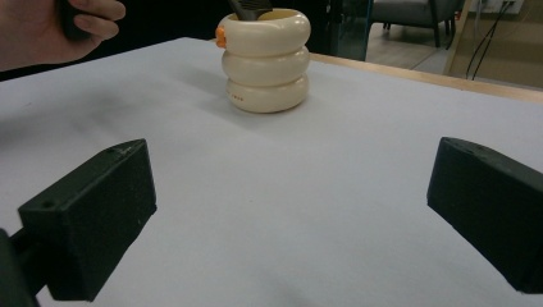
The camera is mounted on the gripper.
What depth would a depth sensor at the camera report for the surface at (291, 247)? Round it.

Around 17 cm

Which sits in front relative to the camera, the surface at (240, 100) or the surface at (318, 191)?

The surface at (318, 191)

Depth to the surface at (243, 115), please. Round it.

Around 33 cm

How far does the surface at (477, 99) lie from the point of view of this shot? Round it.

Around 33 cm

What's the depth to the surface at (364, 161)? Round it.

Around 24 cm

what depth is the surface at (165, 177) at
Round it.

Around 24 cm

